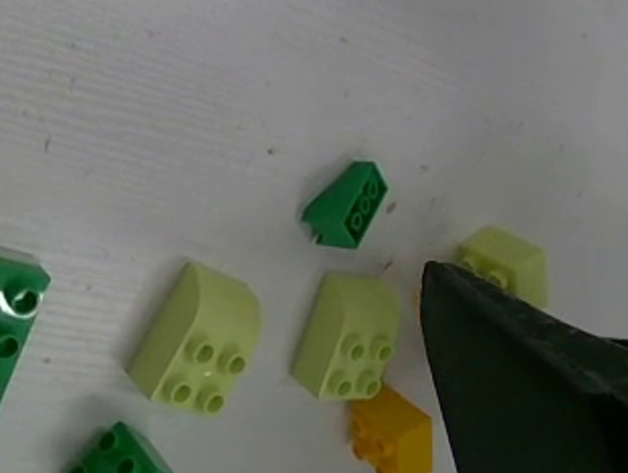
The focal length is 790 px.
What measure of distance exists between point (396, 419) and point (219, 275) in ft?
0.379

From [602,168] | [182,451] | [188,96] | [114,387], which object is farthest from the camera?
[602,168]

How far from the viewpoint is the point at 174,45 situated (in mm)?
249

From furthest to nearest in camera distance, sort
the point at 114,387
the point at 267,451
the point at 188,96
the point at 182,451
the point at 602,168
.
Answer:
the point at 602,168 > the point at 267,451 > the point at 182,451 > the point at 114,387 > the point at 188,96

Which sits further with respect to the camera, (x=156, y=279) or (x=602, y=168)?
(x=602, y=168)

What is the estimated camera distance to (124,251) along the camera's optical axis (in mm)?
265

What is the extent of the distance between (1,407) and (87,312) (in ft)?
0.140

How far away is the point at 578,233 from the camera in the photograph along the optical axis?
1.410 feet

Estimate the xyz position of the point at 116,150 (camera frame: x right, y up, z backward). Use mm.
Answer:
(-64, 28, -249)

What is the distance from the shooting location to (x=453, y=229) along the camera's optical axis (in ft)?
1.203

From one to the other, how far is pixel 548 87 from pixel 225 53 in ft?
0.574

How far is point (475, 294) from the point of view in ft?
0.420

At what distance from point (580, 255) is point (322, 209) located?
0.631 feet

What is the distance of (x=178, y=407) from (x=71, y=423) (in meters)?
0.040

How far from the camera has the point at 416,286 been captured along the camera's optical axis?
1.199ft

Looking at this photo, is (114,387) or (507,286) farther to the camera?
(507,286)

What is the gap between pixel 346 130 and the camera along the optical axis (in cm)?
30.7

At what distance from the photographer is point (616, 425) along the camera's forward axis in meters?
0.085

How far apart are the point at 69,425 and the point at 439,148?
18.6cm

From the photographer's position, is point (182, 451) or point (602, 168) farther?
point (602, 168)

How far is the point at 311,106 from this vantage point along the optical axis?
29.2 cm

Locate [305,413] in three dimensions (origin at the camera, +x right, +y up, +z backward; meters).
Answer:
(-0.004, -0.077, -0.352)

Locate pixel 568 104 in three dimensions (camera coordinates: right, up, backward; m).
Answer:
(0.118, 0.063, -0.385)
